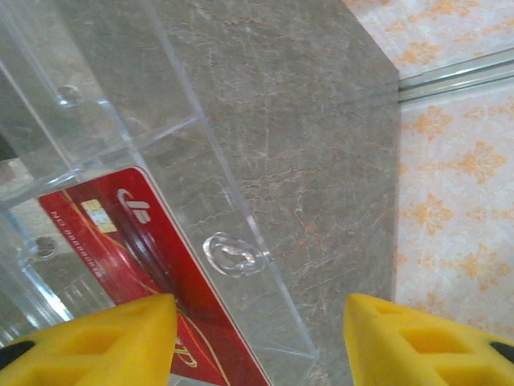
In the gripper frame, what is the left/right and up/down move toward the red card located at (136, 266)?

Roughly 3.8 centimetres left and 1.0 centimetres up.

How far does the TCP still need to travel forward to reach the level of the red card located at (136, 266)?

Still 0.7 centimetres.

